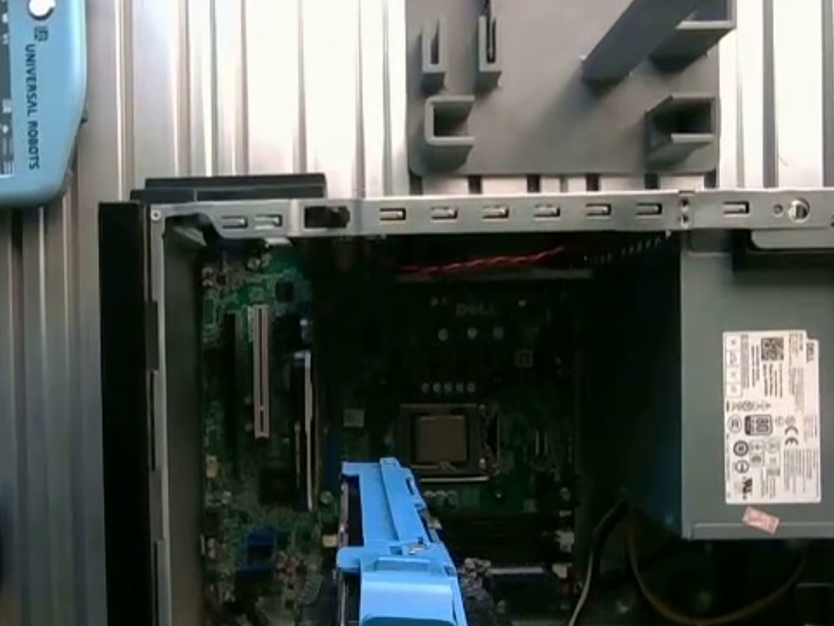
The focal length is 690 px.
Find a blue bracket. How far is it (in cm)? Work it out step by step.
Position in the image: (411, 602)
Opposite edges: (360, 609), (460, 597)
Apparent span = √((460 - 360)² + (609 - 597)²) = 101 px
Physical span ≈ 1.9 cm
Distance = focal length · physical span / apparent span = 690 · 1.9 / 101 = 13.0 cm
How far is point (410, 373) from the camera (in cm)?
45.0
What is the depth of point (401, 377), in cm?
45.0
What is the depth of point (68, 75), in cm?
43.2
